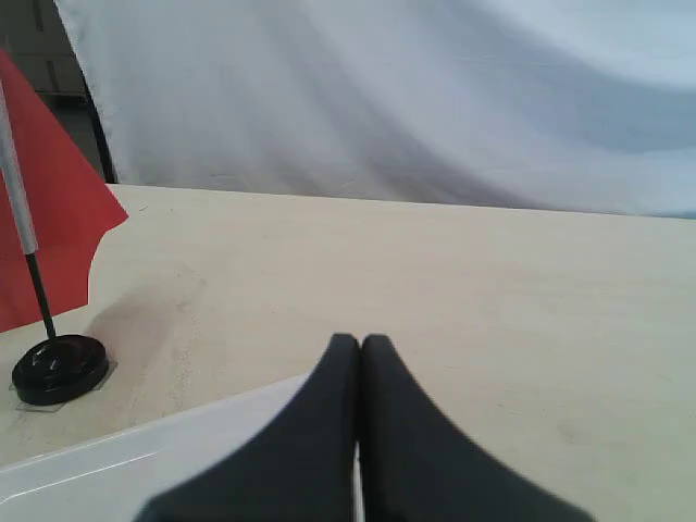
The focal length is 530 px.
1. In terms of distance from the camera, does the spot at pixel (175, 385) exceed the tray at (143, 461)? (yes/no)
yes
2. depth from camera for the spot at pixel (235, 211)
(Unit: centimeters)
The camera is 64.9 cm from the spot at pixel (235, 211).
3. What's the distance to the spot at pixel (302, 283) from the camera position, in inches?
Approximately 20.2 in.
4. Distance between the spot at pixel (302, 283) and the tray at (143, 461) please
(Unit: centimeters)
Just about 21.9 cm.
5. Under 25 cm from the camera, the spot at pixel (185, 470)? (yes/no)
no
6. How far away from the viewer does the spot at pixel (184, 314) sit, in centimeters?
Estimated at 46.7 cm.
